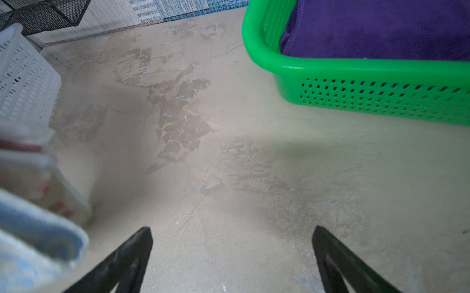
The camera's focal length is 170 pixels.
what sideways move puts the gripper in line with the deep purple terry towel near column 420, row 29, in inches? Around 7.5in right.
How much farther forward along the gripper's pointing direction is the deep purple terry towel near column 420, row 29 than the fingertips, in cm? Roughly 13.1cm.
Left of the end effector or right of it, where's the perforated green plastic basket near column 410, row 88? Right!
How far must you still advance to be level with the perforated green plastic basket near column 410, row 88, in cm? Approximately 7.5cm.
